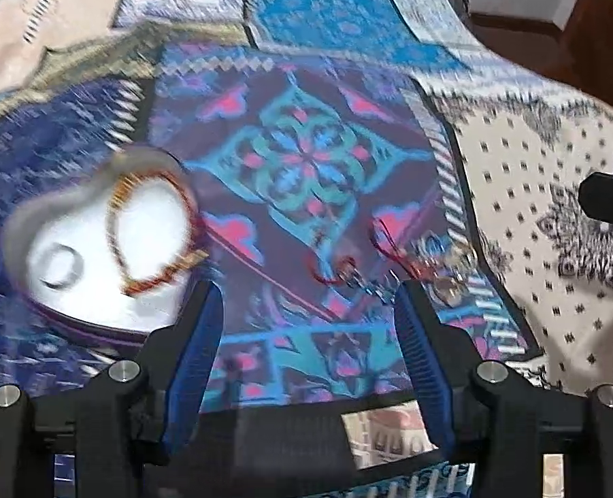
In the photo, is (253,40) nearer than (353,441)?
No

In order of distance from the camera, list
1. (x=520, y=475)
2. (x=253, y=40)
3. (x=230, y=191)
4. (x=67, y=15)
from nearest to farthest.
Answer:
(x=520, y=475) → (x=230, y=191) → (x=253, y=40) → (x=67, y=15)

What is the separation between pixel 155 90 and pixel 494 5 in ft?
6.427

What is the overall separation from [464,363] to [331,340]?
0.374 feet

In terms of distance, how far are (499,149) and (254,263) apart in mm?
198

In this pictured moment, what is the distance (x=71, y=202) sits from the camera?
18.5 cm

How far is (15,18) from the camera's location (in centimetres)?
34.9

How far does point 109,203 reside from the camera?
7.37 inches

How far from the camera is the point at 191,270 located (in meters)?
0.166

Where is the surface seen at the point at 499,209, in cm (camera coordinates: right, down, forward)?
(13.0, -2.3, 26.2)

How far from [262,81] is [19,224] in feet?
0.587

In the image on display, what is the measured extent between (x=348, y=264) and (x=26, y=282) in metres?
0.159

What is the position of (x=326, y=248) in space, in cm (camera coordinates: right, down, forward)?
(1.1, 0.0, 21.9)

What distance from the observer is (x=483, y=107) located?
29.2cm

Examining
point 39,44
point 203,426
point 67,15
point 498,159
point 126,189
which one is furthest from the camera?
point 67,15

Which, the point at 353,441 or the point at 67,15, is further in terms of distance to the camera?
the point at 67,15

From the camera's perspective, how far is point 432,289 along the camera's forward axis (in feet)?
0.734

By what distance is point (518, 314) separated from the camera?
0.213 m

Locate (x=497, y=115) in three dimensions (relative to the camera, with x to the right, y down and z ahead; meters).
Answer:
(0.150, -0.100, 0.290)

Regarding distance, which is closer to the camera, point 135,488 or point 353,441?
point 135,488

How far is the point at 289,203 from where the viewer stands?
9.00 inches

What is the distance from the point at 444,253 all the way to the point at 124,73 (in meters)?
0.244

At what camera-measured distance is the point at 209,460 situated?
0.149 meters
